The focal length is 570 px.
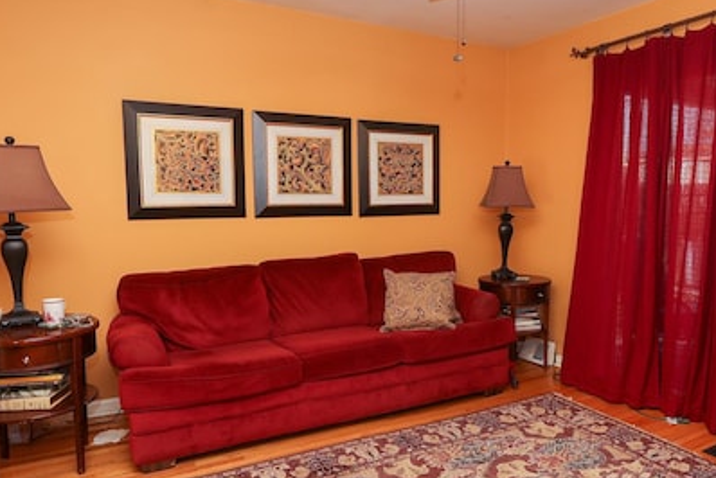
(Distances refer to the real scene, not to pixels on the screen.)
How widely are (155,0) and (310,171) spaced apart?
4.39 ft

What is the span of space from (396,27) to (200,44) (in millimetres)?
1397

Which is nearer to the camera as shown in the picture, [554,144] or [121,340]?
[121,340]

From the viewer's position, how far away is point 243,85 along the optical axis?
152 inches

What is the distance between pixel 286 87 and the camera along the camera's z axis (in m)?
3.96

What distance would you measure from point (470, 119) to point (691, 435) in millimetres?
2842

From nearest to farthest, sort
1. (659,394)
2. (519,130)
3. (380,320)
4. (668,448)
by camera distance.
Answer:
(668,448) → (659,394) → (380,320) → (519,130)

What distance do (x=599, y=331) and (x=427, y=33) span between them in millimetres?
2555

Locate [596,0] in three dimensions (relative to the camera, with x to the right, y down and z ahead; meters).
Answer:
(1.52, -1.52, 3.48)

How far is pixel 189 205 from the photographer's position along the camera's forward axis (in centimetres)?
374

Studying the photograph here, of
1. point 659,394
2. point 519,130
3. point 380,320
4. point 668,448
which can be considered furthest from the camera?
point 519,130

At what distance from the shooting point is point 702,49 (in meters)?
3.00

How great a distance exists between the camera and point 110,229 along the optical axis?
3.60 meters

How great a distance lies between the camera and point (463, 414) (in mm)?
3369

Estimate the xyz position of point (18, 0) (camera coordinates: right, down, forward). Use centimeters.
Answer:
(-177, -126, 335)

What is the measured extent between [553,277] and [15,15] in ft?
12.3

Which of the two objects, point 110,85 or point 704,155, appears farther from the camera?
point 110,85

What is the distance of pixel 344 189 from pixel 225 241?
0.89 metres

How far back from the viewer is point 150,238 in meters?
3.69

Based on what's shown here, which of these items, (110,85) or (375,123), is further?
(375,123)

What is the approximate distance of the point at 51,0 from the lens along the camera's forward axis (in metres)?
3.41

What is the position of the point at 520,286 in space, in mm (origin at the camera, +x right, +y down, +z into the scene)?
(1170, 342, 3912)

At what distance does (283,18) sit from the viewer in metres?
3.93
